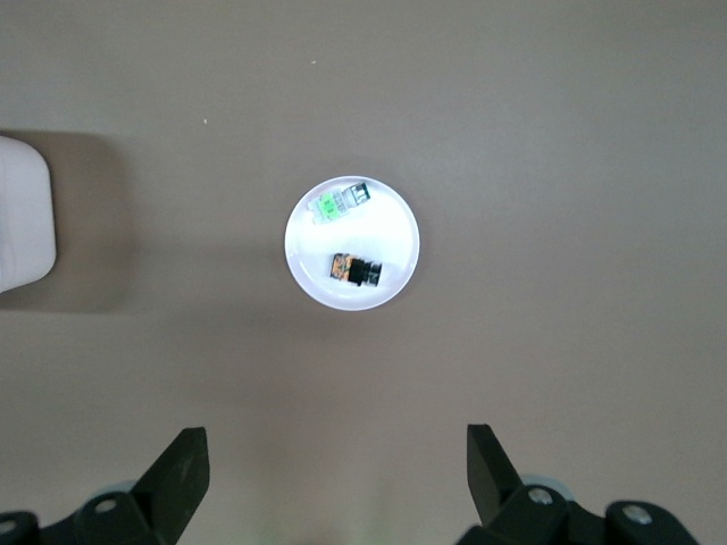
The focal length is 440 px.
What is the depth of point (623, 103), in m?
0.580
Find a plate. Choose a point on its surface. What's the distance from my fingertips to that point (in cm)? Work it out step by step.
Where the fingertips would meet: pixel (337, 434), depth ≈ 16.4 cm
Plate: pixel (377, 232), depth ≈ 61.6 cm
Forward = object depth - fingertip depth = 61.6 - 16.4 = 45.2 cm
Right of the fingertips ≈ 2.7 cm
Down from the fingertips ≈ -11.9 cm
Total distance = sqrt(forward^2 + right^2 + down^2) = sqrt(45.2^2 + 2.7^2 + (-11.9)^2) = 46.8 cm
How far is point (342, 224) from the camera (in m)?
0.615
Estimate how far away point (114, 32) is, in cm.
58.4
